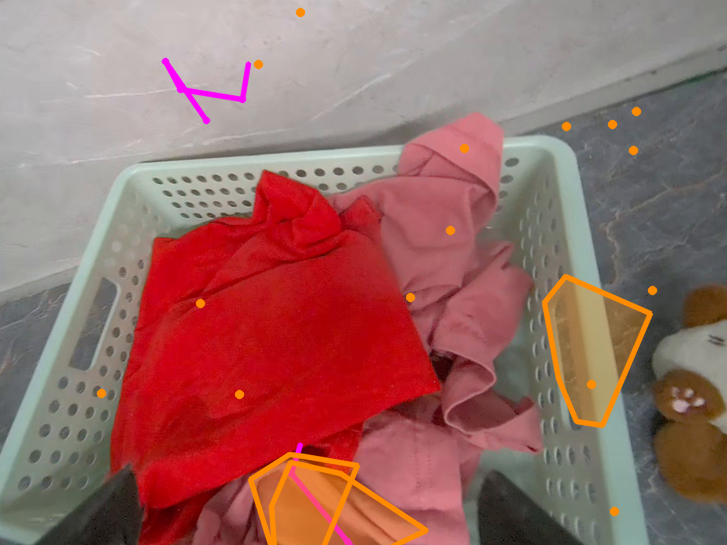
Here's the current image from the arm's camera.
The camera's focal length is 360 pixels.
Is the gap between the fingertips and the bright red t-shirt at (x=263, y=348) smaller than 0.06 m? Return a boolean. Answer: false
